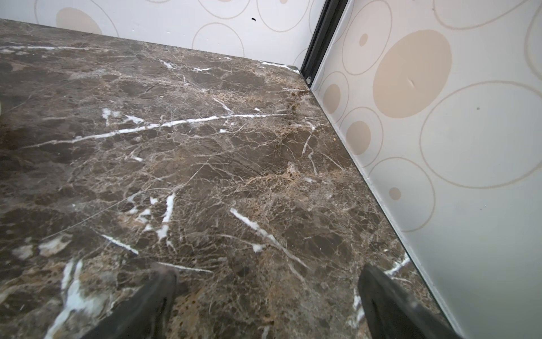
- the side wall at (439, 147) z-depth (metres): 0.23
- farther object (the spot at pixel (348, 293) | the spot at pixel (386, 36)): spot at pixel (386, 36)
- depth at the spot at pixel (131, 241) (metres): 0.15
